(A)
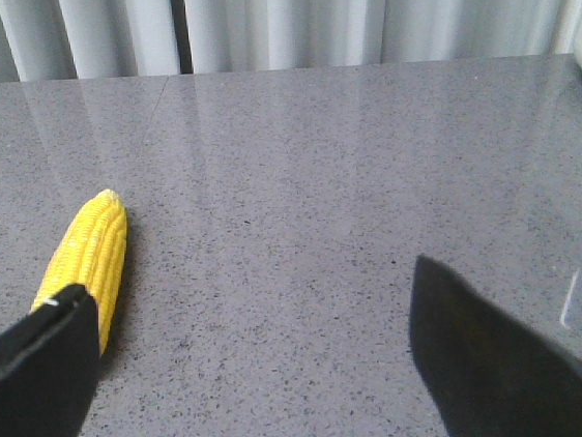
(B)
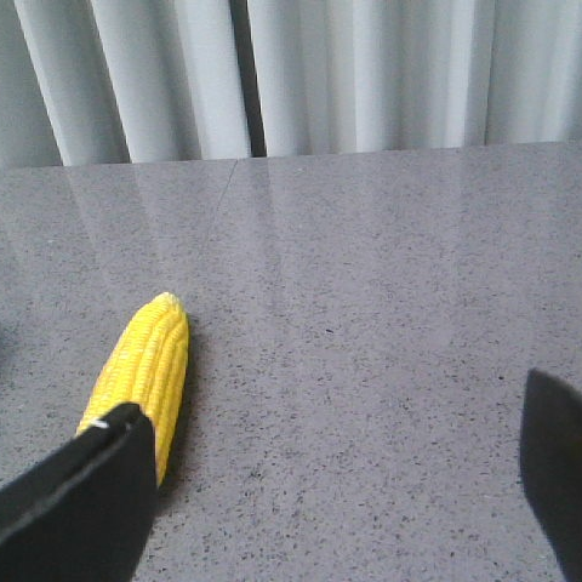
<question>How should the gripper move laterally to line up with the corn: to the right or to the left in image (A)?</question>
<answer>left</answer>
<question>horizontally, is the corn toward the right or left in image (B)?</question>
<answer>left</answer>
